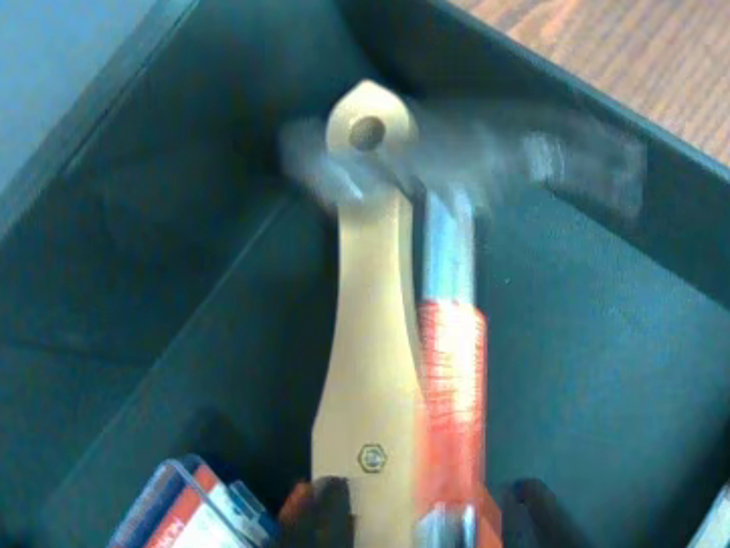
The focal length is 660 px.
Which one is closer to the lens, the surface at [520, 61] or the surface at [344, 453], in this image? -> The surface at [520, 61] sits closer.
Which of the two, the surface at [201, 348] or the surface at [642, 158], is further from the camera? -> the surface at [201, 348]
The surface at [312, 518] or the surface at [712, 538], farther from camera? -> That would be the surface at [712, 538].
